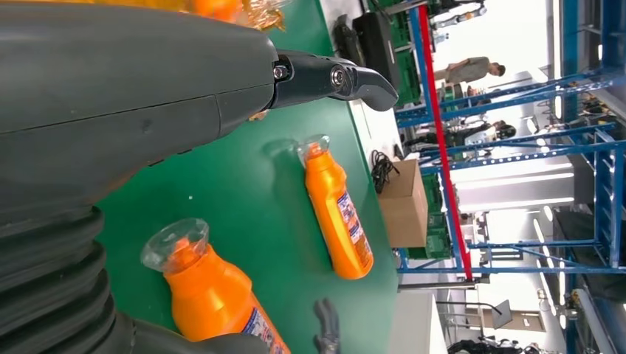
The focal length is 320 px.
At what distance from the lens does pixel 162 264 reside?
11.78 inches

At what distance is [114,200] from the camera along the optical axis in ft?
0.944
